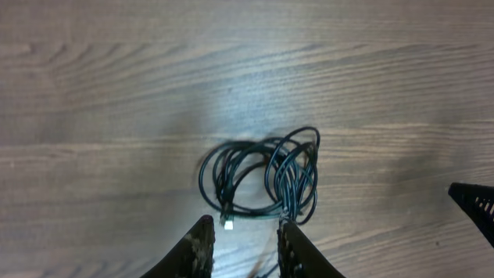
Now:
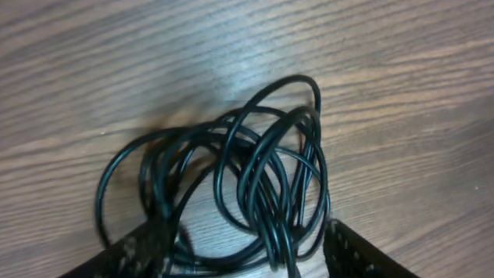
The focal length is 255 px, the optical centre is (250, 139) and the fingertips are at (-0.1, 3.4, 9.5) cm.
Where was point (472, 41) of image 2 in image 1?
[410, 123]
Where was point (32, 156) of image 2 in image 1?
[163, 142]
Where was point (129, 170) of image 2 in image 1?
[211, 160]
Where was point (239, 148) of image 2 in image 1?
[279, 156]
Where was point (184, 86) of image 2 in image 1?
[249, 120]
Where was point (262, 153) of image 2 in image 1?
[288, 160]
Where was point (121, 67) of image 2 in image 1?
[219, 106]
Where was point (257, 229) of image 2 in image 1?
[280, 197]
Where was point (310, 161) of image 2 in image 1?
[309, 174]
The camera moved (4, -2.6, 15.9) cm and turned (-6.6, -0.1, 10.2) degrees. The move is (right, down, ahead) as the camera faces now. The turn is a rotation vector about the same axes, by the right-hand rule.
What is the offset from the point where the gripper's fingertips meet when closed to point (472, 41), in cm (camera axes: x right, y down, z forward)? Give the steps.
In image 1: (410, 123)
Lens distortion: small
With the camera's turn undone = (410, 123) rotated by (6.6, 0.1, -10.2) degrees = (406, 64)
Disparity in x = 406 - 472 = -66 px
Pixels from centre = 406 - 250 = 156 px
Depth = (focal length * move right - pixels from centre * move ahead) / disparity = (255 * 4 - 156 * 15.9) / (-66) = (1020 - 2480.4) / (-66) = -1460.4 / (-66) = 22.1 cm
Right of the camera: about 19.5 cm
Down from the camera: about -8.7 cm
From the fingertips = (right, down, depth) - fingertips = (19.5, -8.7, 22.1) - (-0.1, 3.4, 9.5) = (19.6, -12.1, 12.6) cm
Between the fingers? no
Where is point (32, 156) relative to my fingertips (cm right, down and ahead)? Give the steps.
In image 1: (163, 142)
Lens distortion: small
With the camera's turn undone = (163, 142) rotated by (6.6, 0.1, -10.2) degrees = (163, 128)
Disparity in x = 163 - 32 = 131 px
Pixels from centre = 163 - 250 = -87 px
Depth = (focal length * move right - pixels from centre * move ahead) / disparity = (255 * 4 - (-87) * 15.9) / 131 = (1020 - (-1383.3)) / 131 = 2403.3 / 131 = 18.3 cm
Right of the camera: about -15.9 cm
Down from the camera: about 1.2 cm
From the fingertips = (right, down, depth) - fingertips = (-15.9, 1.2, 18.3) - (-0.1, 3.4, 9.5) = (-15.8, -2.2, 8.8) cm
Between the fingers? no
